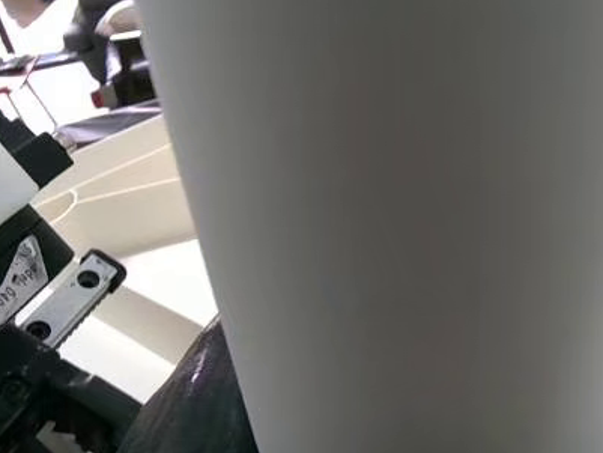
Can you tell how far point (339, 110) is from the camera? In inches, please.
About 2.0 in.
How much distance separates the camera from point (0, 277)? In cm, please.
Looks like 12.8 cm.
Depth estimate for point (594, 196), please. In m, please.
It's about 0.053 m away.
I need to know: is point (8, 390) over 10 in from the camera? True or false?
false
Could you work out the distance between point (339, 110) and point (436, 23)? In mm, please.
About 11 mm, straight-line.
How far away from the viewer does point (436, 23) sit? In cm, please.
About 4.8 cm from the camera.
